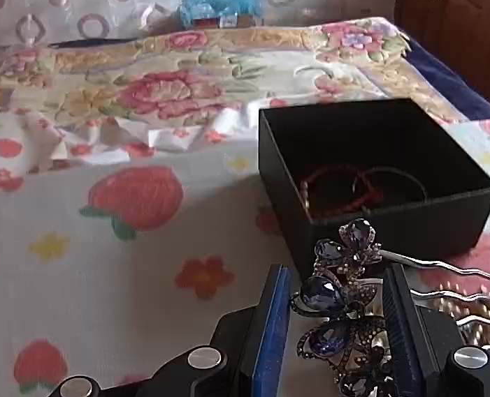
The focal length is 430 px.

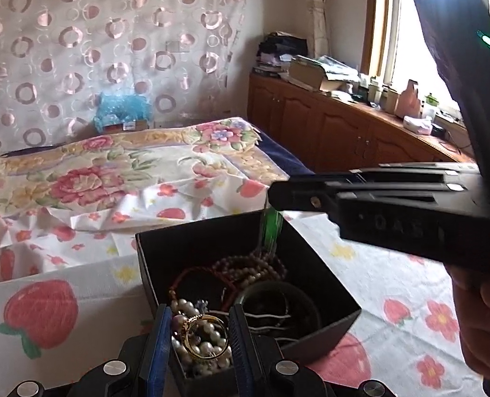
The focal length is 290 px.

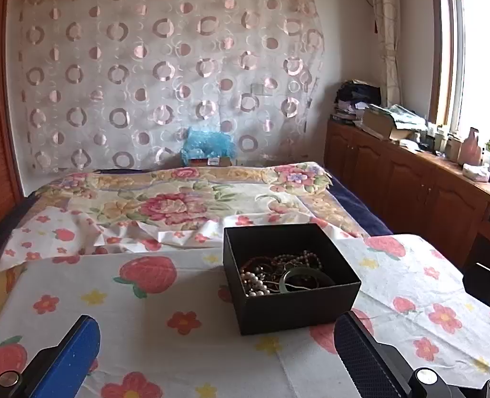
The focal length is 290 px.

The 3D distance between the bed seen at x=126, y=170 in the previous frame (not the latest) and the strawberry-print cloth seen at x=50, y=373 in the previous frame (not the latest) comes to 0.930 metres.
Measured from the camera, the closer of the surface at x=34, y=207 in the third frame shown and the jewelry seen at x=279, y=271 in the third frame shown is the jewelry seen at x=279, y=271 in the third frame shown.
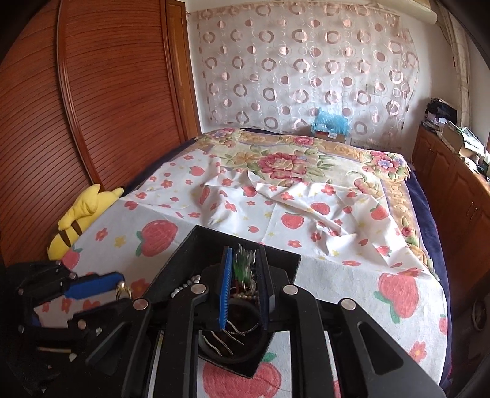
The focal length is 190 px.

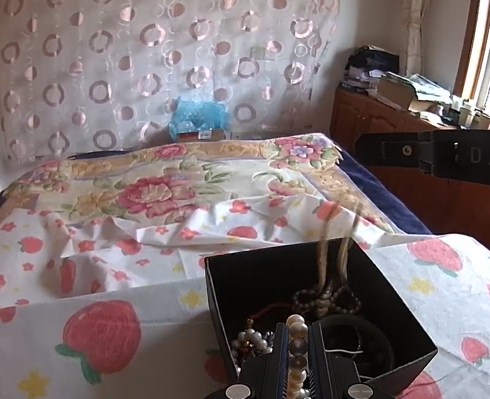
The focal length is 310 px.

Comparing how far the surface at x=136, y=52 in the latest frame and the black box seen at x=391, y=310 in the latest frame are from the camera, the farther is the surface at x=136, y=52 in the latest frame.
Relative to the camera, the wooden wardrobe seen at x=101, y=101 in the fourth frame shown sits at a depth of 0.588 metres.
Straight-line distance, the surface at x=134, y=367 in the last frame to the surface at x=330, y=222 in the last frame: 0.644 metres.
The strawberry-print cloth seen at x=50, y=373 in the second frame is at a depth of 0.148 metres.
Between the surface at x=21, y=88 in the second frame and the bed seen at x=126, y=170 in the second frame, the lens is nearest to the bed seen at x=126, y=170 in the second frame.
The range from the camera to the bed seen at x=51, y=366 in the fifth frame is 0.188 metres.
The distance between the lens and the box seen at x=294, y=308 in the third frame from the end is 0.271 metres.
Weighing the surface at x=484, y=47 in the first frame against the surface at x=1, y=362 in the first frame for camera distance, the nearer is the surface at x=1, y=362 in the first frame.
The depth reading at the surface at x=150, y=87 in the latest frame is 1.792 metres.
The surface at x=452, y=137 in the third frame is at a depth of 1.461 metres.
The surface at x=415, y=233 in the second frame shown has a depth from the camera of 0.083 metres.
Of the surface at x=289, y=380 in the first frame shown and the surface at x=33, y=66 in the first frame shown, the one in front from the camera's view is the surface at x=289, y=380 in the first frame shown.
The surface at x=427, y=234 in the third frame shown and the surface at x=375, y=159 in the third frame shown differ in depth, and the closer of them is the surface at x=427, y=234 in the third frame shown.
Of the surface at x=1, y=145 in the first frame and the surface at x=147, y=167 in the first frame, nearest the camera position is the surface at x=147, y=167 in the first frame.
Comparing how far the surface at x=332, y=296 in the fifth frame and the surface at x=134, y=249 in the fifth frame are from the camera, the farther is the surface at x=134, y=249 in the fifth frame.
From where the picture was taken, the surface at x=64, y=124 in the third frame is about 1.789 metres away.
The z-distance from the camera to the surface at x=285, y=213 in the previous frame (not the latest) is 0.673 metres.
